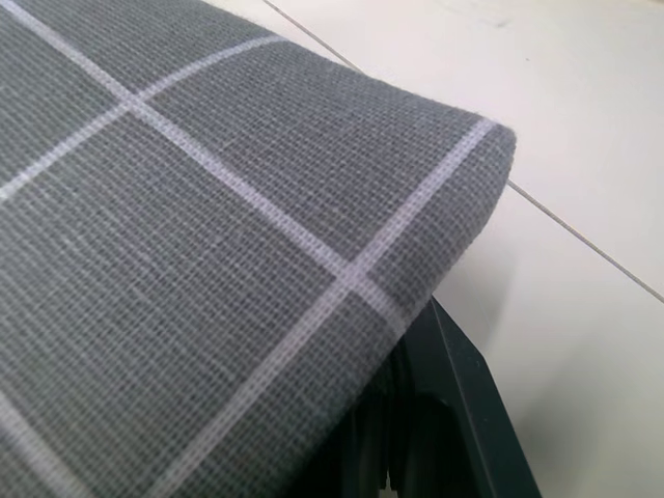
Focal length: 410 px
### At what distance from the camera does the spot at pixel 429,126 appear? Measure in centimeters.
~6.4 centimeters

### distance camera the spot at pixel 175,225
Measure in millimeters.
~61 millimeters

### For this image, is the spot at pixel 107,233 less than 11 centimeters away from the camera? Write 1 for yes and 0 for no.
1

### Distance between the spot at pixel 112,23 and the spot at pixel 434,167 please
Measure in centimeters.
~6.8 centimeters

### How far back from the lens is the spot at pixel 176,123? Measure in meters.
~0.068 meters

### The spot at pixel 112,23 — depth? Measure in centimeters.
~7.8 centimeters

